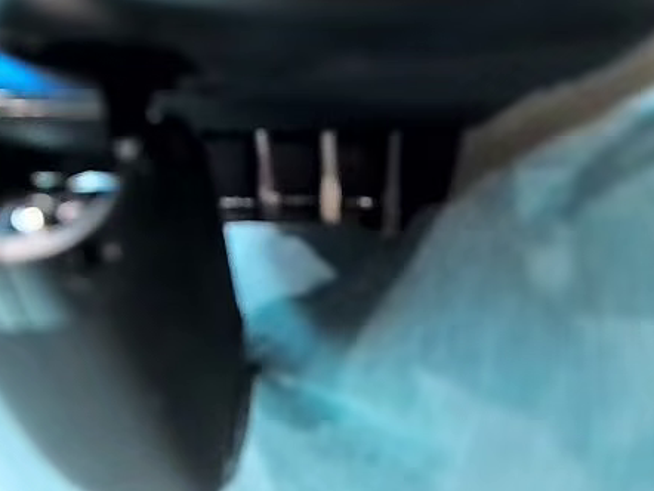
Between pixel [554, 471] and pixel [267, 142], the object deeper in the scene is pixel [554, 471].
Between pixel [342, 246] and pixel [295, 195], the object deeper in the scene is pixel [342, 246].
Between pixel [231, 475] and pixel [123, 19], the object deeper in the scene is pixel [231, 475].
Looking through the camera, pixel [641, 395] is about 12.2 centimetres away.
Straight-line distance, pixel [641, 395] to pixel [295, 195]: 11.3 centimetres.
